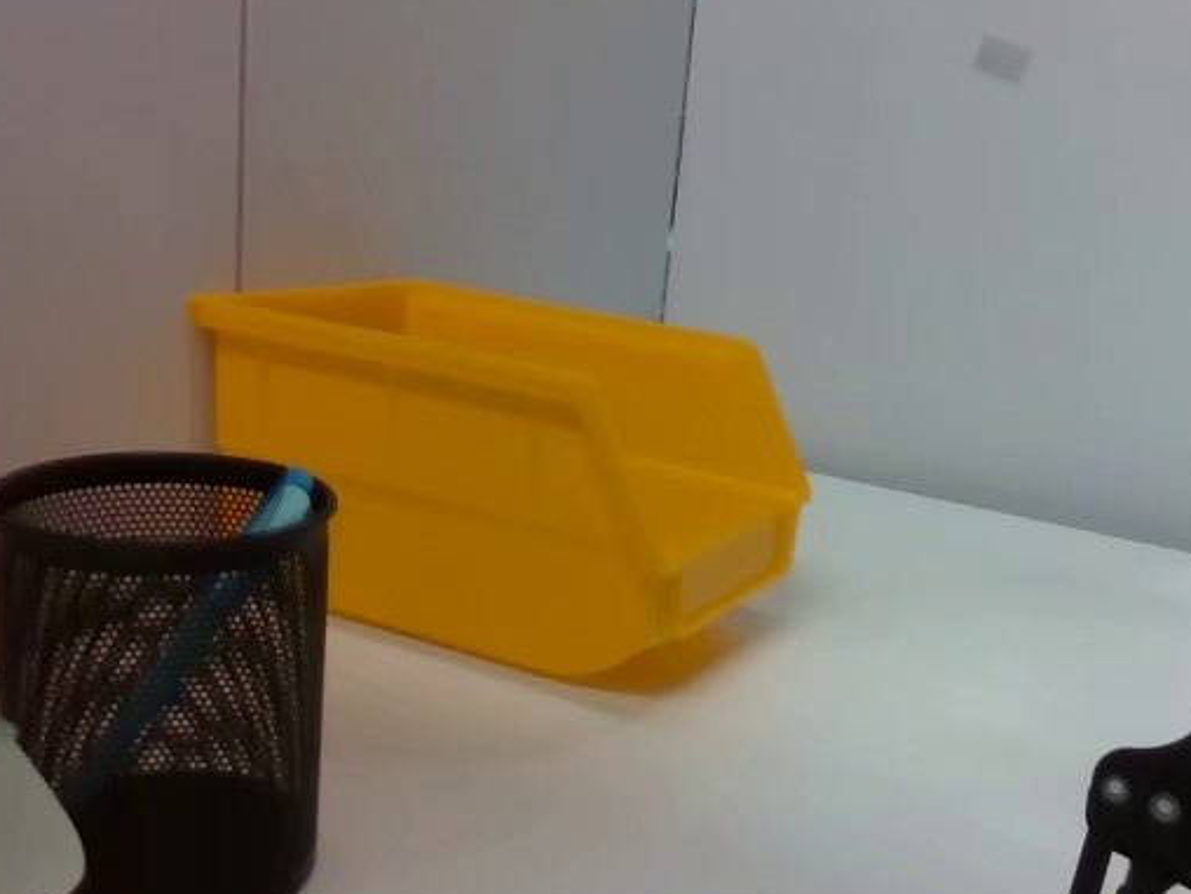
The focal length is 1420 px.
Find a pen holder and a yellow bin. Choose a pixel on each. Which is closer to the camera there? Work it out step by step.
Pen holder: pixel (160, 634), depth ≈ 33.2 cm
Yellow bin: pixel (566, 482), depth ≈ 50.2 cm
Compare the depths: 33.2 < 50.2
Closer to the camera: pen holder
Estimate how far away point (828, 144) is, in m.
0.888
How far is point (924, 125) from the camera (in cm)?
86.4
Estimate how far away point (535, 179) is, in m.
0.773
